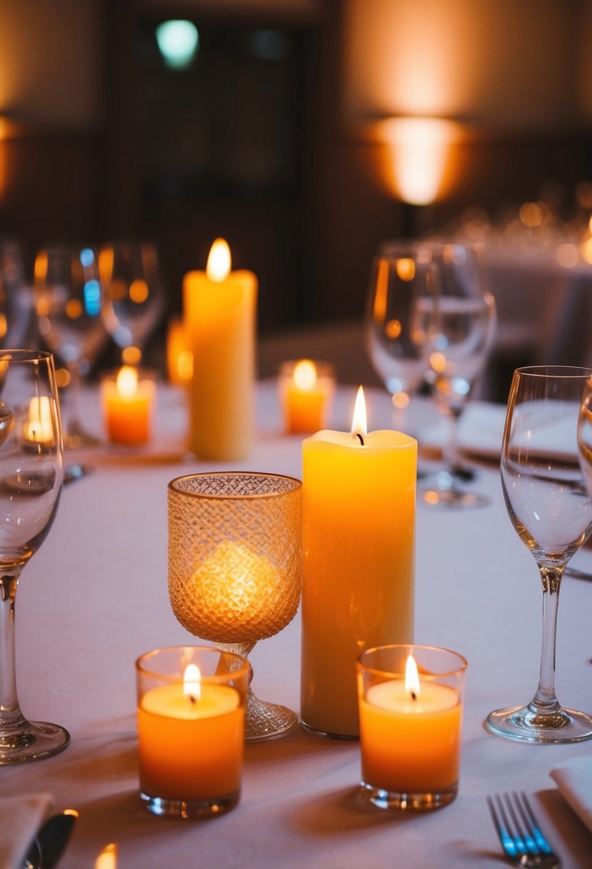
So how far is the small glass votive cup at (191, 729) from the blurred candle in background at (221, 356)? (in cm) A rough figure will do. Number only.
65
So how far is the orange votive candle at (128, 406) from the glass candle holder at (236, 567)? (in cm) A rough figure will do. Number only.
63
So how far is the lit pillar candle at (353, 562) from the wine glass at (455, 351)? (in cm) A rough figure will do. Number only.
50
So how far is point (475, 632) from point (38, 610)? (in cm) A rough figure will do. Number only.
28
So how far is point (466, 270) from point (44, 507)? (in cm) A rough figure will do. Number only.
63
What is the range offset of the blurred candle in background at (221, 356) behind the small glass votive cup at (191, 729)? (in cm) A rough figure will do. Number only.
61
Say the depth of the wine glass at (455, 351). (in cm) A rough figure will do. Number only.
139
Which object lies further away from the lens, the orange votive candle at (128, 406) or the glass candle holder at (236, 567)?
orange votive candle
